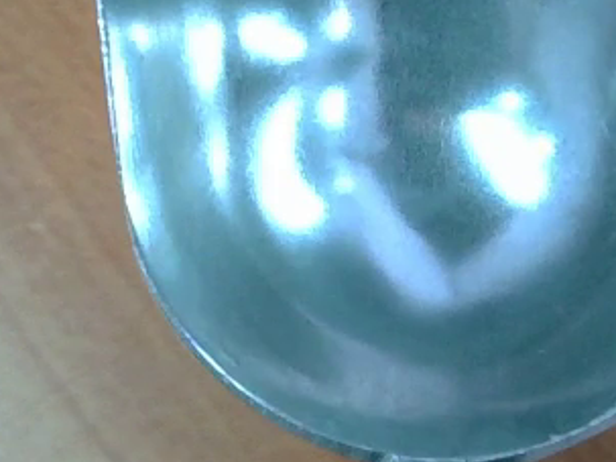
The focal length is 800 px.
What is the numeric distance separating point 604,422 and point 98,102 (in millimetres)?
78

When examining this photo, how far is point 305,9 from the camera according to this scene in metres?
0.108

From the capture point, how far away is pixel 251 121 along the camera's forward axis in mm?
107

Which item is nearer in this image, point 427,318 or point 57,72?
point 427,318

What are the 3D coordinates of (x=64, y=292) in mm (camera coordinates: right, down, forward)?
(-32, 8, 112)

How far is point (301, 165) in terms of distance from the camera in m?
0.104

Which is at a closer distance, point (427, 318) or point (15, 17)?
point (427, 318)

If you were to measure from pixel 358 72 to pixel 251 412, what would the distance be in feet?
0.155

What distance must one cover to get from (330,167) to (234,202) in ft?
0.044

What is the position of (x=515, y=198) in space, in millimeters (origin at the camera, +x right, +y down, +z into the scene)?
(26, -4, 99)

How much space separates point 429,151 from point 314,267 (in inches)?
0.83

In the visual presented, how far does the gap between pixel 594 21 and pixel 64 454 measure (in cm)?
9.1

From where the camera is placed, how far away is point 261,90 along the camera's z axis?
0.353 feet

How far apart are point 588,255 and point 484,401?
0.079 feet

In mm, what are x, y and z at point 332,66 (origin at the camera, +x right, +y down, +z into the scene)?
(3, -22, 106)

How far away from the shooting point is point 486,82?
0.103 meters

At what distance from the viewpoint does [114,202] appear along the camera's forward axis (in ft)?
0.367

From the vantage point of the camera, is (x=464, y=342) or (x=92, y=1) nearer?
(x=464, y=342)

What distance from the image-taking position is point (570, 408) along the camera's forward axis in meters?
0.083

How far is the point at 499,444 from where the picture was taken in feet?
0.262

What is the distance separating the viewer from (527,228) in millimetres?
97
